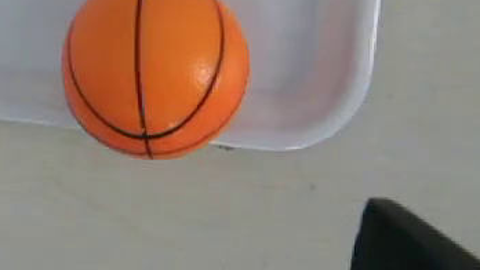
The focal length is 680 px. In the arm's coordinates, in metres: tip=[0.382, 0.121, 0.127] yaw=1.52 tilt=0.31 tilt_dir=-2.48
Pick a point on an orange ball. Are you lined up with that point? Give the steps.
Orange ball: pixel (156, 55)
Spot straight below the gripper: (191, 142)
Error right in the picture ≈ -0.009 m
Error up in the picture ≈ 0.026 m
Picture right, in the arm's axes = (cos(yaw), sin(yaw)) = (cos(1.52), sin(1.52)) = (0.051, 0.999)
Picture up, in the arm's axes = (-sin(yaw), cos(yaw)) = (-0.999, 0.051)
Move = error right × picture right + error up × picture up = -0.009 × (0.051, 0.999) + 0.026 × (-0.999, 0.051) = (-0.026, -0.008) m
New position = tip + move = (0.382, 0.121) + (-0.026, -0.008) = (0.356, 0.113) m
Distance to move = √((-0.026)² + (-0.008)²) = 0.027 m
Lined up (within 0.02 m)? 0.027 ≥ 0.02, so no
